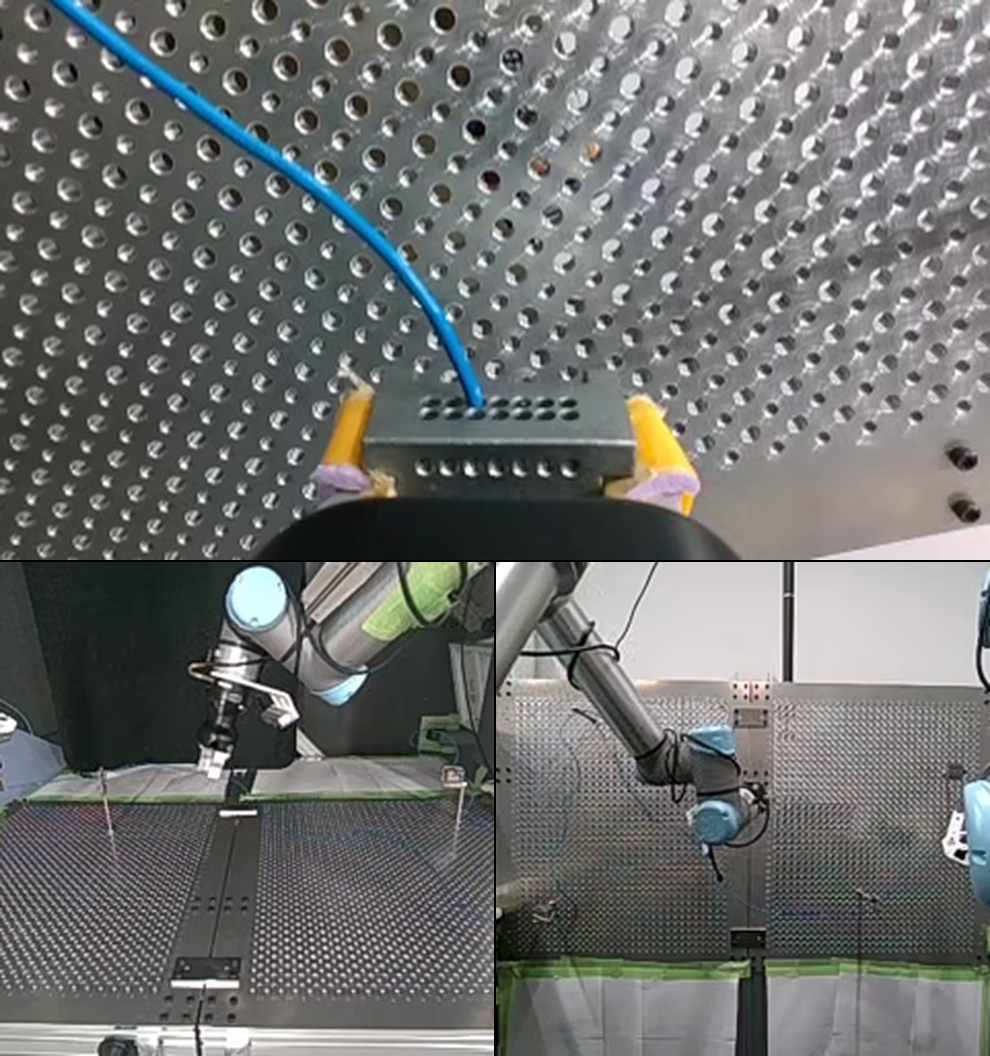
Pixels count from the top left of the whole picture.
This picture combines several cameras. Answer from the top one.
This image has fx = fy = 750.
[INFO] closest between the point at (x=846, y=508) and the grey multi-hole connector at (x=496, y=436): grey multi-hole connector at (x=496, y=436)
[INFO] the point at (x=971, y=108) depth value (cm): 28
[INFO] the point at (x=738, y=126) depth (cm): 28
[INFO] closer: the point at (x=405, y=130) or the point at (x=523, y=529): point at (x=523, y=529)
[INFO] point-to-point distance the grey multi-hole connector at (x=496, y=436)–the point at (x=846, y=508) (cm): 30
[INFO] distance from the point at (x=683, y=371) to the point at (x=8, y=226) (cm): 28
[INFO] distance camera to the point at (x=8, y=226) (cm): 30
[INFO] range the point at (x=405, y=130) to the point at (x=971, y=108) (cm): 21
